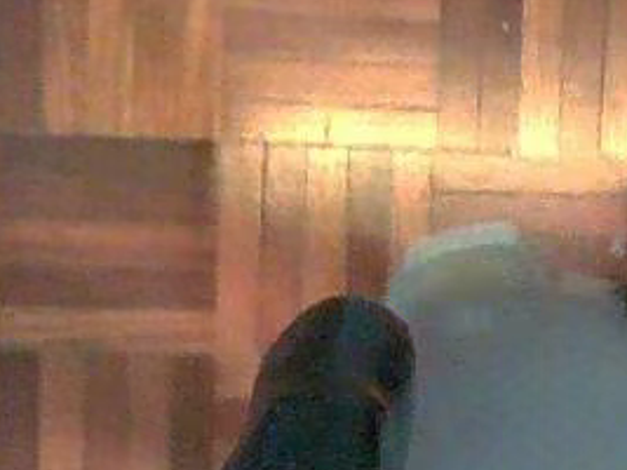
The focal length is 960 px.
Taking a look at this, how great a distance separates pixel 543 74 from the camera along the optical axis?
0.594 metres

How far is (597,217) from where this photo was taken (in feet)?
1.952

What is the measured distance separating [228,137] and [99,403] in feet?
0.589

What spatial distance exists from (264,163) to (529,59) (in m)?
0.175

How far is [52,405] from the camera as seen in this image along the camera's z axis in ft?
2.006

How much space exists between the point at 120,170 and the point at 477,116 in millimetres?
218

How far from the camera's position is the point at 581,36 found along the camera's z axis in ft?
1.943

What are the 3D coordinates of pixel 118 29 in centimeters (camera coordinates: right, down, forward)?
(-11.3, -12.1, 60.8)

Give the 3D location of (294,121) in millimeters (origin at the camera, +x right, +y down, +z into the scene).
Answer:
(-10, -69, 602)

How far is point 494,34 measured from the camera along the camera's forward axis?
595 millimetres

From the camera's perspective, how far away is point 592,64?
1.945ft

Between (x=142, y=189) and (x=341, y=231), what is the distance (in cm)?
12.2

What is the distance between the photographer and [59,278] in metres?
0.611

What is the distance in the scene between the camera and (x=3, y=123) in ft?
2.008

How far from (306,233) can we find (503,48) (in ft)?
0.549

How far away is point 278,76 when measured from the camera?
1.976 ft

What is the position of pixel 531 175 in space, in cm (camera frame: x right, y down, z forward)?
(13.7, -3.8, 59.6)

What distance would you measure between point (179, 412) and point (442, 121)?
241mm
